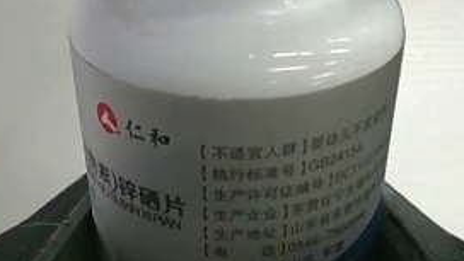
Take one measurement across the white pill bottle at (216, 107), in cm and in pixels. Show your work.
True span ≈ 4.5 cm
Edge pixels: (79, 107), (393, 107)
Apparent span = 393 - 79 = 314 px
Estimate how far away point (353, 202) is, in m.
0.097
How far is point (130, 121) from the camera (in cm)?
8.7
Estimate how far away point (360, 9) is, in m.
0.088
